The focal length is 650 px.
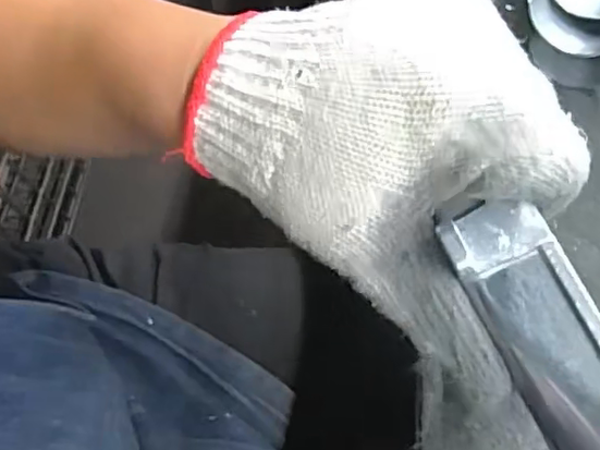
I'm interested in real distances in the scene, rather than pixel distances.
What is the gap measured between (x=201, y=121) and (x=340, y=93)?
0.056 m

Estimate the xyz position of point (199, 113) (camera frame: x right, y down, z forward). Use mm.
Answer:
(-33, -38, 221)

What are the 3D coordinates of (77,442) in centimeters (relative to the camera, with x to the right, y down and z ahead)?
(-9.3, 9.1, 28.7)

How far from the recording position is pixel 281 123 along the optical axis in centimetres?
20.1

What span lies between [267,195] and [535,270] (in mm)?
88

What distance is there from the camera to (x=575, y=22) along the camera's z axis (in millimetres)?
362

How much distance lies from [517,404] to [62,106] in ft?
0.842

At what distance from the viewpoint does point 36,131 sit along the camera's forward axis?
0.322 meters

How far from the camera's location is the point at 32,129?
32.2 cm

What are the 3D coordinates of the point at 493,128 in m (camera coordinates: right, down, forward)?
(0.054, -0.027, 0.173)

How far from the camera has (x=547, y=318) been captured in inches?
7.40

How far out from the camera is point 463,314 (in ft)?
0.648

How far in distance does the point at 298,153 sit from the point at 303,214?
0.020 meters

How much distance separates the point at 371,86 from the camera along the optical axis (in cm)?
18.2

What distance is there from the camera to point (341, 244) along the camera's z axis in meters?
0.205

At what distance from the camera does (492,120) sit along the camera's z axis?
172 mm

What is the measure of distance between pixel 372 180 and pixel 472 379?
0.070 metres
